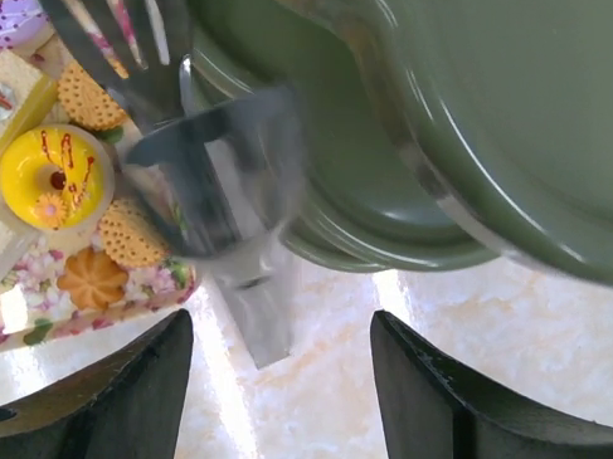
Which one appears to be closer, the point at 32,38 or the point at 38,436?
the point at 38,436

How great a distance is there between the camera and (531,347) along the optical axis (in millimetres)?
355

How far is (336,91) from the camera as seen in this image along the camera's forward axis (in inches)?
7.75

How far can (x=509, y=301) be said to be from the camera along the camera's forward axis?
0.353 m

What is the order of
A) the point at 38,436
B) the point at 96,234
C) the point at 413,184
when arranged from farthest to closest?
the point at 96,234, the point at 413,184, the point at 38,436

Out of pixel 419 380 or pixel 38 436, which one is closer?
pixel 38 436

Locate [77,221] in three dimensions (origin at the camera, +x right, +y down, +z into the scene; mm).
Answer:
(-142, -5, 302)

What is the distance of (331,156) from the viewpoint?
200 millimetres

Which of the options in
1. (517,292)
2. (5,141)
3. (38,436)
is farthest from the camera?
(517,292)

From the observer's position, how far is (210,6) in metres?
0.187

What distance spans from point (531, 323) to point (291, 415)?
0.607ft

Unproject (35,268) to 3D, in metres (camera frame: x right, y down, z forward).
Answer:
(-0.183, 0.026, 0.327)

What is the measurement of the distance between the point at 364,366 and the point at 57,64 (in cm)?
28.9

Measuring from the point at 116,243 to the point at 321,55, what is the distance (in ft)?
0.645

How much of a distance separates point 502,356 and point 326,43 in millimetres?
266

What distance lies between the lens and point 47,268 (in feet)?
1.074

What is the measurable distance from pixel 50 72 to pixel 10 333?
0.178m

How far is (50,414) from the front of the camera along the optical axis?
0.234 feet

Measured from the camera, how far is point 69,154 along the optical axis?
29.5 centimetres

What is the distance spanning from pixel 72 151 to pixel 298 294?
0.563ft

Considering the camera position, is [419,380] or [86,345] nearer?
[419,380]

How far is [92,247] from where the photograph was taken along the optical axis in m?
0.329

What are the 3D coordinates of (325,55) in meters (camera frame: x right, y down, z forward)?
(0.007, -0.067, 0.194)
